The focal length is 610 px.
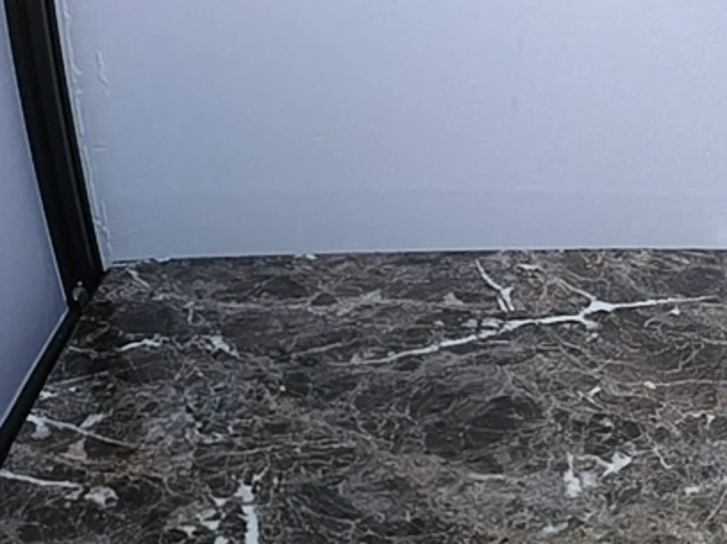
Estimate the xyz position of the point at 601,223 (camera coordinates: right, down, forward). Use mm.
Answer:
(205, -42, 501)

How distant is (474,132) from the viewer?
0.46 meters

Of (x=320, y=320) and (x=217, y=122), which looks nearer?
(x=320, y=320)

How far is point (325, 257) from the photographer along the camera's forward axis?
0.47 m

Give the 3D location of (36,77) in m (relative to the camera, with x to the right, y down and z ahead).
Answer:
(-0.241, -0.150, 0.398)

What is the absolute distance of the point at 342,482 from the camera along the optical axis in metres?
0.27

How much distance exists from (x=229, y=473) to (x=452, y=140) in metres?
0.30

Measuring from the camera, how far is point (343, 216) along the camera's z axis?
19.20 inches

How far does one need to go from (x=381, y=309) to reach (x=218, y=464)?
0.16 m

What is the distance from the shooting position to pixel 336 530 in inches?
9.61

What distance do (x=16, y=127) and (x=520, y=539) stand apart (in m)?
0.42

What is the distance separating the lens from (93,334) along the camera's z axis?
371 millimetres

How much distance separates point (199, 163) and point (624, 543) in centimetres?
39.0

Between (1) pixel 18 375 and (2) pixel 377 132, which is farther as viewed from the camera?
(2) pixel 377 132

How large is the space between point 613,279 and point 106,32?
423mm

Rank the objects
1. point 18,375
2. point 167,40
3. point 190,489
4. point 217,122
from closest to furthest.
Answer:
1. point 190,489
2. point 18,375
3. point 167,40
4. point 217,122

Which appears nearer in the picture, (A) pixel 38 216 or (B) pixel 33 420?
(B) pixel 33 420

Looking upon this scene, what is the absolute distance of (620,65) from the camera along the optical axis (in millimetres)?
442

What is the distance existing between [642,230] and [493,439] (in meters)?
0.30

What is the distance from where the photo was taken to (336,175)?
18.60 inches

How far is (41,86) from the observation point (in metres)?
0.40

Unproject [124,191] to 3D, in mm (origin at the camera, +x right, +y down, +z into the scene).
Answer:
(-193, -67, 469)

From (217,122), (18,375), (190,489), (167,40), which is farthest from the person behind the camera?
(217,122)
